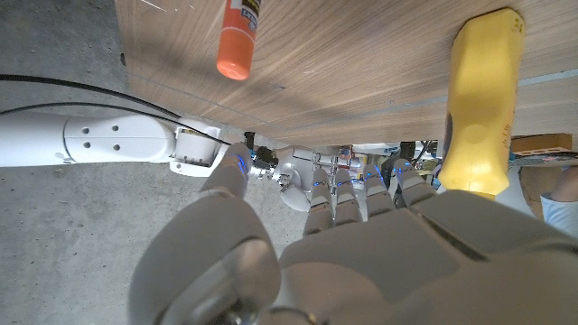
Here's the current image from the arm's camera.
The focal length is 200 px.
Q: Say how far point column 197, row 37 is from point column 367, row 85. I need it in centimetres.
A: 28.6 centimeters
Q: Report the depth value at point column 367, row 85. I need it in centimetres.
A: 35.4 centimeters
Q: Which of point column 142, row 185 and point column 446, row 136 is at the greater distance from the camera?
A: Point column 142, row 185
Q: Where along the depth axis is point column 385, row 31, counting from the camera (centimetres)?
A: 23.4 centimeters
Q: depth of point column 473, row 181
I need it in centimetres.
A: 19.7 centimeters
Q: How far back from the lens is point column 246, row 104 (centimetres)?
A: 56.0 centimeters
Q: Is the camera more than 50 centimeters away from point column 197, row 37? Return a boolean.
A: False
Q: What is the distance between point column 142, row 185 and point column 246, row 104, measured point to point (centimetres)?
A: 46.5 centimeters
